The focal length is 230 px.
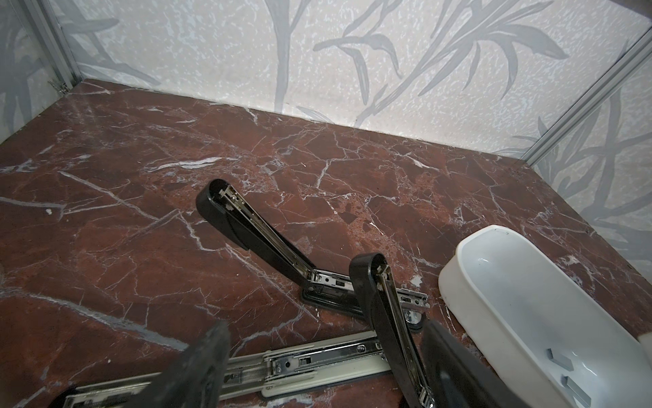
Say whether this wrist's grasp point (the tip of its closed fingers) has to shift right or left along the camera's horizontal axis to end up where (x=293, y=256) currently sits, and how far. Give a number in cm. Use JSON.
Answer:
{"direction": "left", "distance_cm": 3.2}

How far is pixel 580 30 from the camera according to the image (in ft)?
1.688

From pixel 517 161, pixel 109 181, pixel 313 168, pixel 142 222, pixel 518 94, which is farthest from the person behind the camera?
pixel 517 161

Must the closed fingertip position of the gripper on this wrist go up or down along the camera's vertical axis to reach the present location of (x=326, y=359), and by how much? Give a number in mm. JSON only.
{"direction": "down", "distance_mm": 84}

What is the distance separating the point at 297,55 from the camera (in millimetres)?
475

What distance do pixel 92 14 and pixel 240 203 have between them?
477 mm

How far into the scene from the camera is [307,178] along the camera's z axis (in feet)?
1.314

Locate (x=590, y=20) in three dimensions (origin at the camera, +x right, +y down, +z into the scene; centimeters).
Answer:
(58.5, -37.5, 50.4)

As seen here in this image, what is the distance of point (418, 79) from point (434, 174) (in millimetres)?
218

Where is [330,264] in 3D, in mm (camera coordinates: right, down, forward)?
(7, 77, 304)

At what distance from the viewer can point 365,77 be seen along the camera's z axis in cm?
52.4

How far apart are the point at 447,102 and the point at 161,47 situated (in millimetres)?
651

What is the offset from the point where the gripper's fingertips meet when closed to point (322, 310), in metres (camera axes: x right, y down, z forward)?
(-0.003, 0.065, 0.170)

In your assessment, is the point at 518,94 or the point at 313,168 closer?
the point at 313,168

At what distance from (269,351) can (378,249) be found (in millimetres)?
197

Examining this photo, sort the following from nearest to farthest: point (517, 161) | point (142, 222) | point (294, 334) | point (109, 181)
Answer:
point (294, 334) < point (142, 222) < point (109, 181) < point (517, 161)

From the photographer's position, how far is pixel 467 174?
1.829ft

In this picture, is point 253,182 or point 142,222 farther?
point 253,182

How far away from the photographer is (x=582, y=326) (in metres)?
0.304

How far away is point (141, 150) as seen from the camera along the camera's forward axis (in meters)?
0.344

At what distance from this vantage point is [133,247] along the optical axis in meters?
0.253

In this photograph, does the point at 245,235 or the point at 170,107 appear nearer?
the point at 245,235

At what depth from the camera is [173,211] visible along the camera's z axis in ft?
0.962

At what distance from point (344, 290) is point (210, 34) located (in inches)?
19.24

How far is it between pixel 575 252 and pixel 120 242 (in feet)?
2.541

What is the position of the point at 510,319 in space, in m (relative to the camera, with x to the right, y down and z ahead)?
(0.262, 0.154, 0.322)

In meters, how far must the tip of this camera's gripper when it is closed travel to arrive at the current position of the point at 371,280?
0.091
